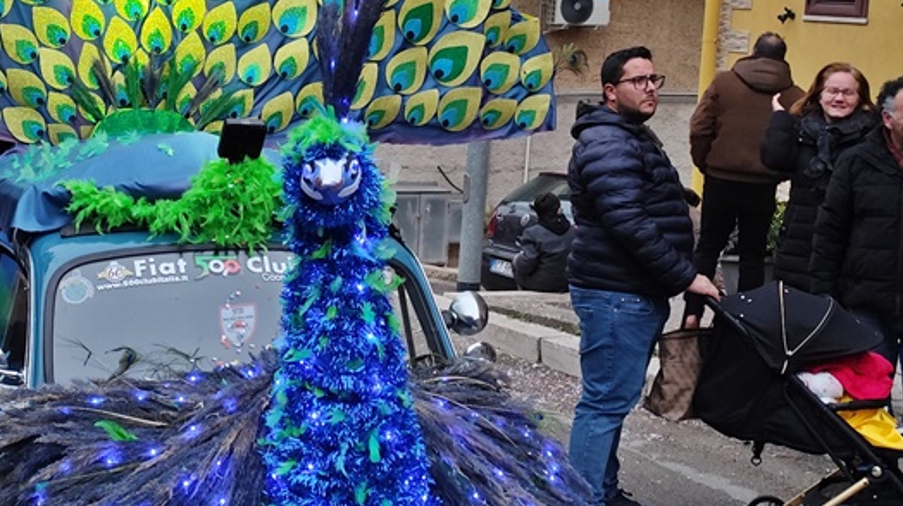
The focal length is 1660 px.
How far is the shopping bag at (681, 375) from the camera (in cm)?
728.1
